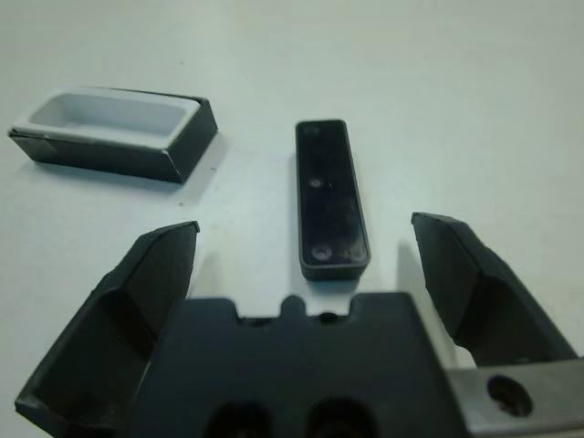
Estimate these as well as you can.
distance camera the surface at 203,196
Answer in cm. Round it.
15 centimetres.

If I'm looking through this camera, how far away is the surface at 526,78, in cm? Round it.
19 centimetres.

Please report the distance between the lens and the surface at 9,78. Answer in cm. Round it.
23 centimetres.

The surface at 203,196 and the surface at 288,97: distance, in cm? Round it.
10 centimetres.

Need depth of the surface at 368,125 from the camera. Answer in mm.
171 millimetres.

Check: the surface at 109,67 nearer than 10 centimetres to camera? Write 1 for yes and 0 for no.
0

